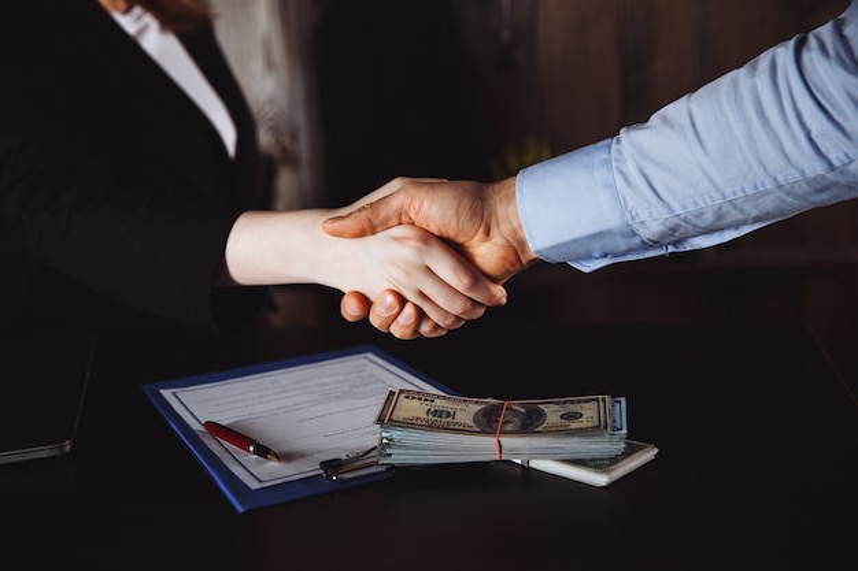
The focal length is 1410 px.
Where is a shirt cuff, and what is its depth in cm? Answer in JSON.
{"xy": [576, 210], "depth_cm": 112.1}
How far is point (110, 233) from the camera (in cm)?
122.4
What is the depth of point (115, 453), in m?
0.993
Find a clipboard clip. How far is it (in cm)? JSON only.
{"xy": [351, 466], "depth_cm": 93.0}
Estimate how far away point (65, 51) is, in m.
1.435
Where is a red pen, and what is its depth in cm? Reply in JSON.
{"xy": [240, 440], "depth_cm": 97.2}
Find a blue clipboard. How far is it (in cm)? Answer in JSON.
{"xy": [285, 488], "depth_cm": 91.3}
